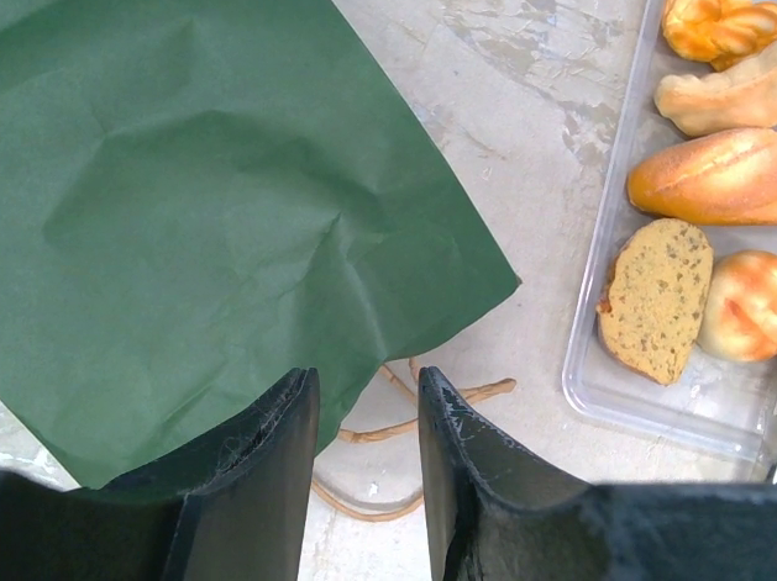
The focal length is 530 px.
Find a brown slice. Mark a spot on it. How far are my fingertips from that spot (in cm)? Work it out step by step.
Where the fingertips would meet: pixel (367, 376), depth ≈ 14.8 cm
Brown slice: pixel (650, 306), depth ≈ 35.8 cm
Ahead = object depth - fingertip depth = 35.8 - 14.8 = 21.0 cm
Right of the fingertips ≈ 18.0 cm
Down from the fingertips ≈ -1.3 cm
Distance = √(ahead² + right² + down²) = √(21.0² + 18.0² + (-1.3)²) = 27.7 cm
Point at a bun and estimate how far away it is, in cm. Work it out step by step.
Pixel: (759, 290)
Edges: (743, 362), (768, 252)
Size in pixels = √((768 - 743)² + (362 - 252)²) = 113 px
Real size ≈ 7.8 cm
Depth = focal length × real size / size in pixels = 530 × 7.8 / 113 = 36.6 cm
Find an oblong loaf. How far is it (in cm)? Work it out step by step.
Pixel: (745, 177)
Edges: (754, 128), (754, 225)
Size in pixels = 225 - 128 = 97 px
Real size ≈ 6.6 cm
Depth = focal length × real size / size in pixels = 530 × 6.6 / 97 = 36.1 cm
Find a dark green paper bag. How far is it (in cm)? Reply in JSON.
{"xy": [169, 216], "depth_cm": 21.7}
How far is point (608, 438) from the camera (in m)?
0.375
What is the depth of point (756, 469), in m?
0.398
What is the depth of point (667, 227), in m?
0.364
